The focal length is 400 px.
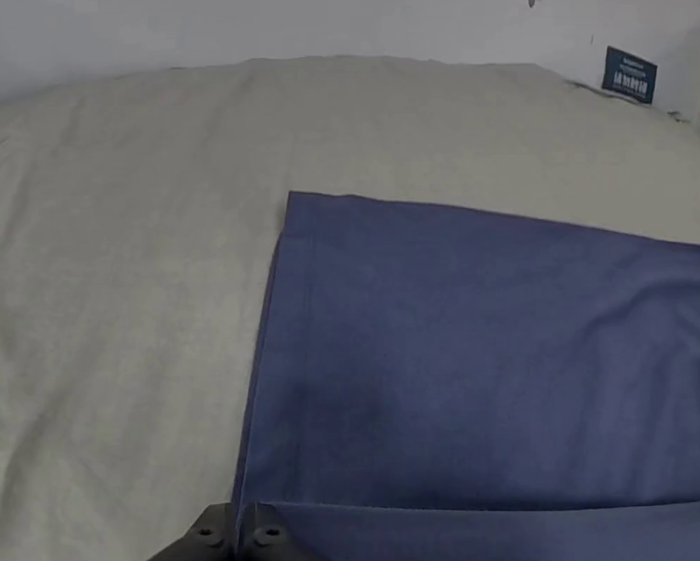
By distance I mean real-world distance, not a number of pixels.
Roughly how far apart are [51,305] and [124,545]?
15.4cm

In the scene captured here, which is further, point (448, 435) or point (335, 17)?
point (335, 17)

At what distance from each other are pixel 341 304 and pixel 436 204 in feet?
0.395

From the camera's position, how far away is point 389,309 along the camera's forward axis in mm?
202

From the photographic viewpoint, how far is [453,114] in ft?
1.458

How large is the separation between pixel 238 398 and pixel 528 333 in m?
0.148

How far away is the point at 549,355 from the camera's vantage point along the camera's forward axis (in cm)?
18.8

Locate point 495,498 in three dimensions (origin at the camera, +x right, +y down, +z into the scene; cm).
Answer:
(6.2, 8.0, 13.6)

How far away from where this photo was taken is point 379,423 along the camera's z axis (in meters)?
0.156

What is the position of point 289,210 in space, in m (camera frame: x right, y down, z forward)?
(-0.038, -0.047, 0.259)

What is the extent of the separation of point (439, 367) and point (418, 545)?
0.265ft

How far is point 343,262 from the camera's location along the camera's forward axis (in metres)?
0.225

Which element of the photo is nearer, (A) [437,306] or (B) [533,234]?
(A) [437,306]

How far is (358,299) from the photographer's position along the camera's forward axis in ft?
0.674

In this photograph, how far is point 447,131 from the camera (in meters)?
0.397

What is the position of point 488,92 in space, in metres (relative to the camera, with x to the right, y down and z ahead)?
(0.218, -0.278, 0.548)

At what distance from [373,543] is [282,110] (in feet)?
1.399

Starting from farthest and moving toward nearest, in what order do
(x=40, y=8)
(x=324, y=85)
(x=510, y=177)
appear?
(x=40, y=8) > (x=324, y=85) > (x=510, y=177)

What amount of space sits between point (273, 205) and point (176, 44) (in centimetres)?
78.6

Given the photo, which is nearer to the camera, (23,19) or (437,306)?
(437,306)

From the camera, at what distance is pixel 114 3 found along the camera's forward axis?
0.681m

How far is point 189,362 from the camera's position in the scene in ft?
0.559

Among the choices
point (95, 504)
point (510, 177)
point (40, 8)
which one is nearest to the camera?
point (95, 504)
